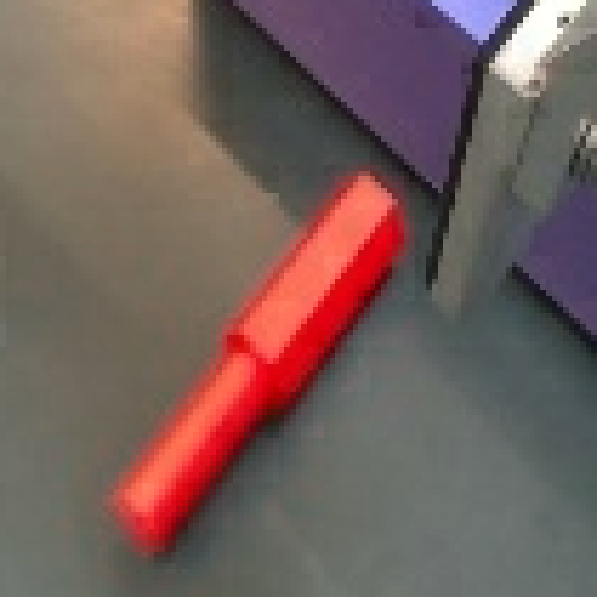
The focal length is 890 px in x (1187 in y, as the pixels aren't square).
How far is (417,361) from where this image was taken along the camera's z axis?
0.26 m

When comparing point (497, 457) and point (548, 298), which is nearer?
point (497, 457)

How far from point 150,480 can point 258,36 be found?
0.14 meters

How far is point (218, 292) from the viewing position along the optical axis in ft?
0.85

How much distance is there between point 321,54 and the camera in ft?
0.93

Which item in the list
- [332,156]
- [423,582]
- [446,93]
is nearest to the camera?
[423,582]

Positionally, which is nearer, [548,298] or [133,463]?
[133,463]

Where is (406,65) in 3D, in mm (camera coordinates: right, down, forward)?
(31, -51, 259)

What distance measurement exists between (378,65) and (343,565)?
0.362ft

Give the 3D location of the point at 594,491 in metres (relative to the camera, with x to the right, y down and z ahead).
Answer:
(0.079, 0.039, 0.246)

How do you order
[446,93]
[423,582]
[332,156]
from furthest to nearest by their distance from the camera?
1. [332,156]
2. [446,93]
3. [423,582]

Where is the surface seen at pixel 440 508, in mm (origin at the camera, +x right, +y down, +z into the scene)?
(37, 41, 240)

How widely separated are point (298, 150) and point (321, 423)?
0.07 metres

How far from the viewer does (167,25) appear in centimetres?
30.0

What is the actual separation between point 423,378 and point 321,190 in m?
0.06

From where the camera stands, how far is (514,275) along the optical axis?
0.892 feet

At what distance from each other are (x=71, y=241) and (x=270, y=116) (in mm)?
72

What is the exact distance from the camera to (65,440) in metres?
0.24

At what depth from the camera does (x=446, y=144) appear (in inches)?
10.41

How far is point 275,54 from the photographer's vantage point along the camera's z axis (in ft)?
0.98

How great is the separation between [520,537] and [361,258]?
0.225 ft

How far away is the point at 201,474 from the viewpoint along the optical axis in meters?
0.22

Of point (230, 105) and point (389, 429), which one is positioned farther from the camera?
point (230, 105)
